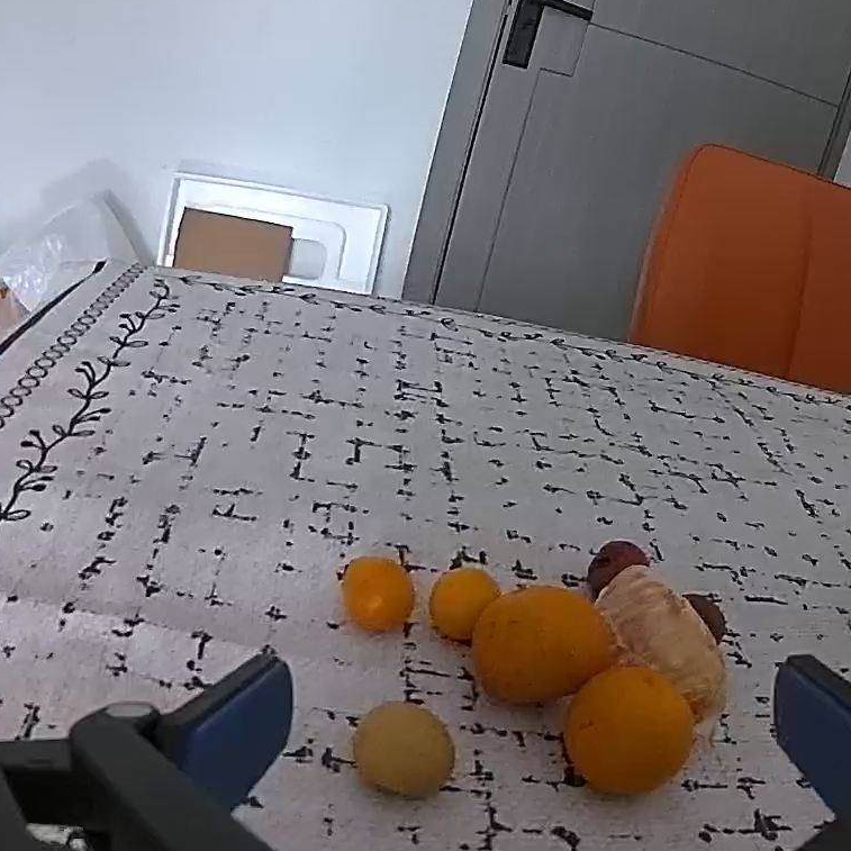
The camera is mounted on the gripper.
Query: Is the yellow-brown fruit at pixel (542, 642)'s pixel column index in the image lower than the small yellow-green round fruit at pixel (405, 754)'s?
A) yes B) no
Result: B
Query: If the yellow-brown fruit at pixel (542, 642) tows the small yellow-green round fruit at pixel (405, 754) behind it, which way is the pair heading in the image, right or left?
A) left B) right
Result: B
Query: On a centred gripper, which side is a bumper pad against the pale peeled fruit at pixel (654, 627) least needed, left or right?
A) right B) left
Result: B
